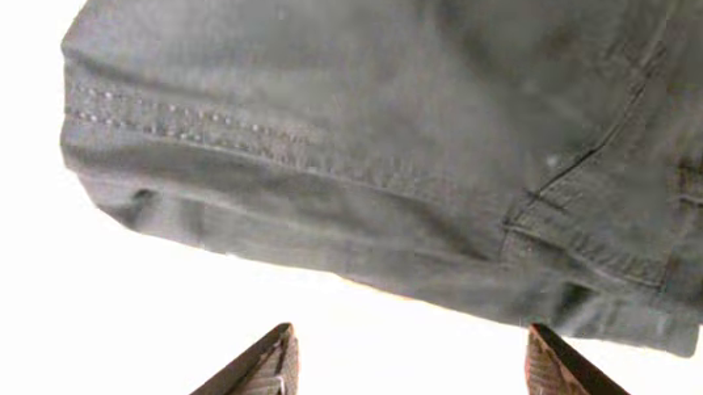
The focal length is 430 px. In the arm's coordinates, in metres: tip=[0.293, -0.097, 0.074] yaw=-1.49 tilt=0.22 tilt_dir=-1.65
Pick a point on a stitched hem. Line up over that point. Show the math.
Stitched hem: pixel (193, 129)
Spot straight below the gripper: (365, 173)
Error right in the image ~ -0.060 m
Error up in the image ~ 0.023 m
Image right, in the arm's axes = (cos(yaw), sin(yaw)) = (cos(-1.49), sin(-1.49)) = (0.081, -0.997)
Image up, in the arm's axes = (-sin(yaw), cos(yaw)) = (0.997, 0.081)
Move = error right * image right + error up * image up = -0.060 * (0.081, -0.997) + 0.023 * (0.997, 0.081) = (0.018, 0.062) m
Goal = tip + move = (0.293, -0.097) + (0.018, 0.062) = (0.311, -0.035) m
Distance to move = sqrt(0.018**2 + 0.062**2) = 0.065 m
Lined up before moving (within 0.02 m)? 0.065 >= 0.02, so no
